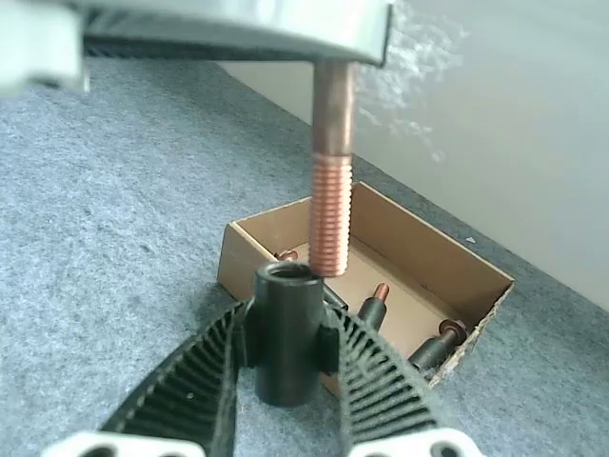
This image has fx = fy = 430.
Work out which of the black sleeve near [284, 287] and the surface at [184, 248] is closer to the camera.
the black sleeve near [284, 287]
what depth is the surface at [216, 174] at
42.0 cm
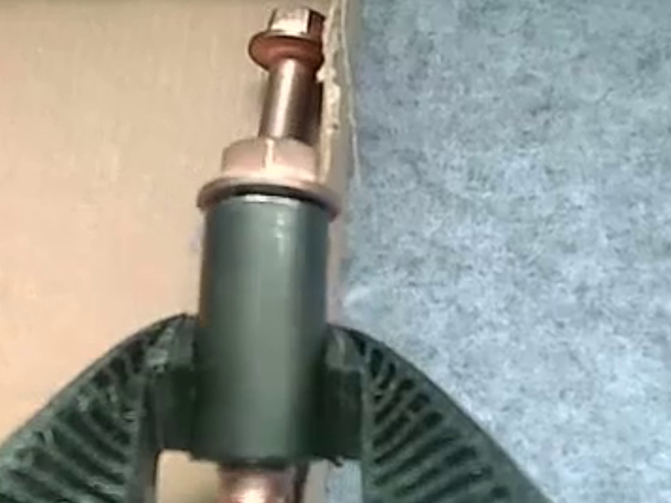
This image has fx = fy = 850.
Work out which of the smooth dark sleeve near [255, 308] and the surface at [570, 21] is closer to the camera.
the smooth dark sleeve near [255, 308]
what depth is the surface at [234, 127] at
18.8 cm
